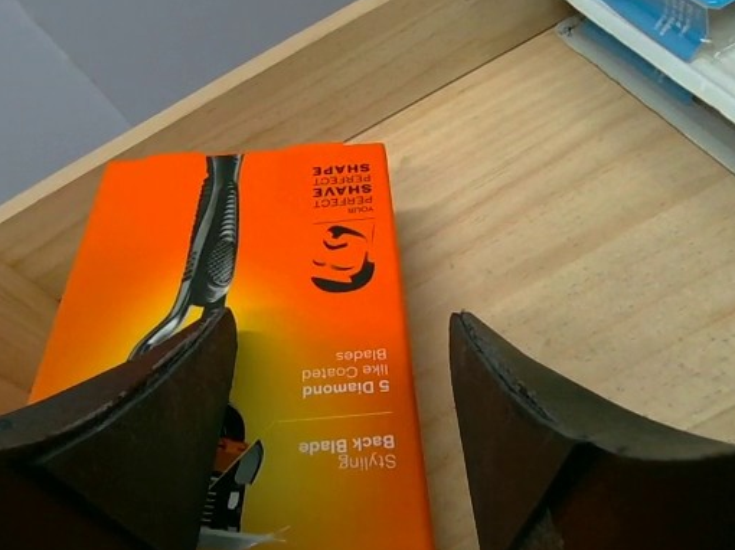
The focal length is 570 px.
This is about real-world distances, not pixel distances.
[INFO] line length the point at (127, 42) to the point at (190, 318): 352 mm
[INFO] camera-nearest of the point at (369, 225) and the point at (203, 10): the point at (369, 225)
[INFO] estimated depth of the point at (127, 42): 426 mm
[INFO] depth reading for the point at (190, 318): 163 mm
[INFO] estimated depth of the point at (140, 425): 85 mm
[INFO] distance the point at (369, 225) to the point at (324, 516): 85 mm
[INFO] distance camera to the point at (324, 516): 128 mm
